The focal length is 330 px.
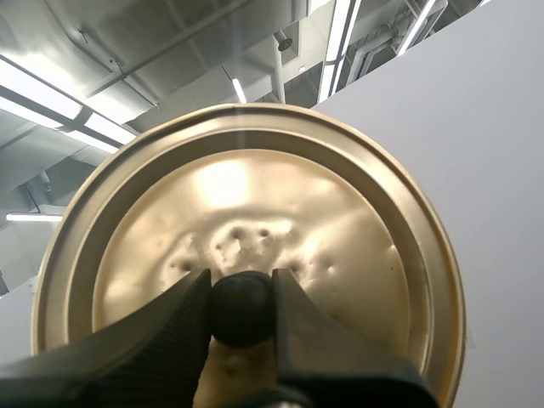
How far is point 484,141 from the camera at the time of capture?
48.1cm

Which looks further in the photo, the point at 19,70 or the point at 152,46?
the point at 152,46

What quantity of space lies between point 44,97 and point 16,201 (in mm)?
2420

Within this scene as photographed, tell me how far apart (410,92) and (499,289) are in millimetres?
327

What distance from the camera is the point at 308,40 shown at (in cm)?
293.9

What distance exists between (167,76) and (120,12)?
561 millimetres

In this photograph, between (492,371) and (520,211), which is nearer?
(492,371)

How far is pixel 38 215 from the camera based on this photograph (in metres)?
2.866

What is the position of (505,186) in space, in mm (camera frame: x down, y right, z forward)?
(-23, 311, 448)

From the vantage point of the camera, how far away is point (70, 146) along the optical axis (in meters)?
2.417

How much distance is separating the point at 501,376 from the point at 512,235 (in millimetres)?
170

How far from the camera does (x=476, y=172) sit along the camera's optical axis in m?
0.466

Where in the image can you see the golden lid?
(256,188)

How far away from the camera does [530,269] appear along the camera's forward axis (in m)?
0.400

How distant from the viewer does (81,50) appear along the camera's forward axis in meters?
1.786

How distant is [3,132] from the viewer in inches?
80.37

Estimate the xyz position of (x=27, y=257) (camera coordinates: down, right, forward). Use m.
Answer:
(0.457, -2.116, 2.763)

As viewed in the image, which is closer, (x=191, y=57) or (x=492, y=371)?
(x=492, y=371)
